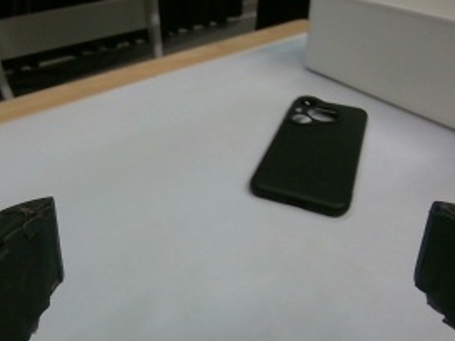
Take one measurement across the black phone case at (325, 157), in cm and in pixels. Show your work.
Real size ≈ 7.4 cm
Endpoints: (272, 142), (357, 166)
Size in pixels = √((357 − 272)² + (166 − 142)²) = 88 px
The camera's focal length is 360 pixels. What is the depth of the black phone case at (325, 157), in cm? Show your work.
Distance = focal length × real size ÷ size in pixels = 360 × 7.4 ÷ 88 = 30.3 cm
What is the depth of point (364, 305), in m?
0.214
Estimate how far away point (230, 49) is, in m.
0.579
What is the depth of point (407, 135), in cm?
35.1
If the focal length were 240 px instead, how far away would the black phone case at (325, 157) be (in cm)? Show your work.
Distance = focal length × real size ÷ size in pixels = 240 × 7.4 ÷ 88 = 20.2 cm
